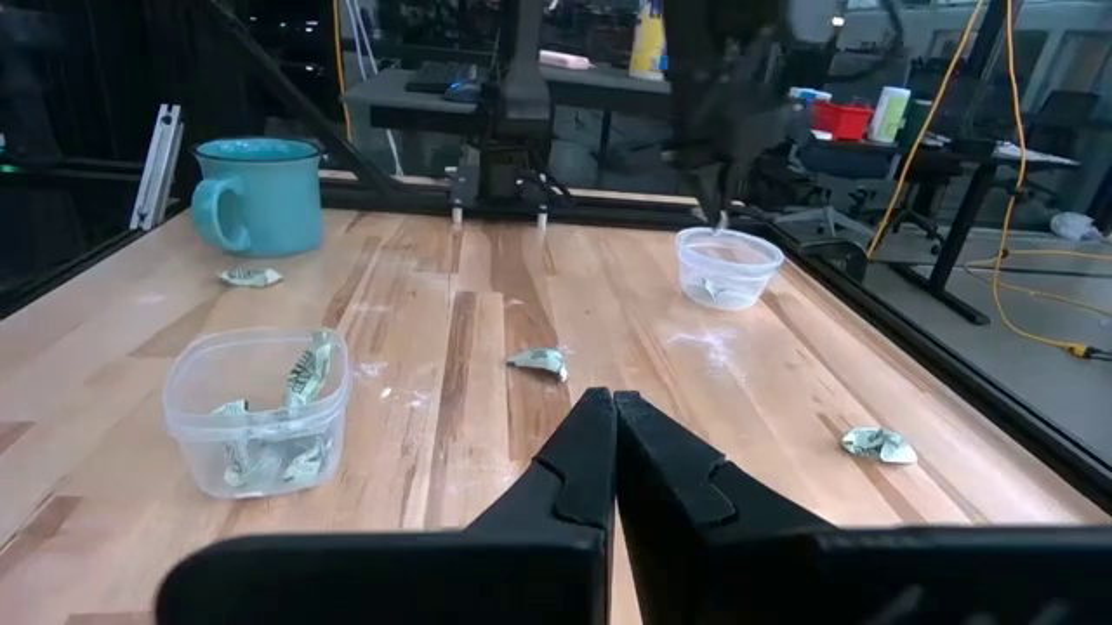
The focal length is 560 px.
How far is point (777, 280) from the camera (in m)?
0.644
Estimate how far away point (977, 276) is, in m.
3.454
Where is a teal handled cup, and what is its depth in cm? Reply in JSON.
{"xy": [256, 193], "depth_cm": 51.3}
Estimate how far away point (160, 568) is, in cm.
24.4
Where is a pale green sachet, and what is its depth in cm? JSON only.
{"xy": [240, 276], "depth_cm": 50.0}
